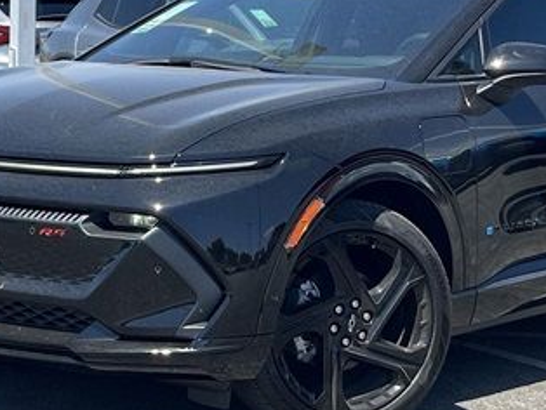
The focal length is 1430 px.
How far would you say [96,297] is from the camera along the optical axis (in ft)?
14.0

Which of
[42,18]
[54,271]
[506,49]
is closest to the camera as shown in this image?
[54,271]

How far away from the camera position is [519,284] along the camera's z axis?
5.24 meters

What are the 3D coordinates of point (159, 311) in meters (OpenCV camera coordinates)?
(-0.34, 0.32, 4.27)

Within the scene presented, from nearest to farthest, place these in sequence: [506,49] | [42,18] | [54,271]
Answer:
[54,271] → [506,49] → [42,18]

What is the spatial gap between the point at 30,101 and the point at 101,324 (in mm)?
898

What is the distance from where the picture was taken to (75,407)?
4.96 metres

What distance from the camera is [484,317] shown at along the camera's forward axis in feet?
16.9

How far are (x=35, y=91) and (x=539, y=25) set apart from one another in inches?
79.7

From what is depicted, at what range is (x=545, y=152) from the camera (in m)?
5.29

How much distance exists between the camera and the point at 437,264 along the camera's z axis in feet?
15.8

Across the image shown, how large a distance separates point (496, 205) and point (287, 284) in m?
1.05

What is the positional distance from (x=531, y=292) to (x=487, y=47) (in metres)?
0.93

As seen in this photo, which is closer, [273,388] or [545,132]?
[273,388]

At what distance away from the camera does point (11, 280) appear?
436 centimetres

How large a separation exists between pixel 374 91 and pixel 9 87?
1.27 meters

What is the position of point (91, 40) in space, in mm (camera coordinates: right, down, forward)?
(-1595, -1444, 12613)

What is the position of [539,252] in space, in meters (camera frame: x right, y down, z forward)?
(1.00, 0.18, 5.33)

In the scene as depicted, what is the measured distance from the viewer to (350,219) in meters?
4.60

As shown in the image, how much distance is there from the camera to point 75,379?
530 centimetres

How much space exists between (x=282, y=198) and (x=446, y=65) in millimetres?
1094

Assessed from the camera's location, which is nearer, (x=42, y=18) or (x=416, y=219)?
(x=416, y=219)

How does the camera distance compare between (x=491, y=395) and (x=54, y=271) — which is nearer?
(x=54, y=271)
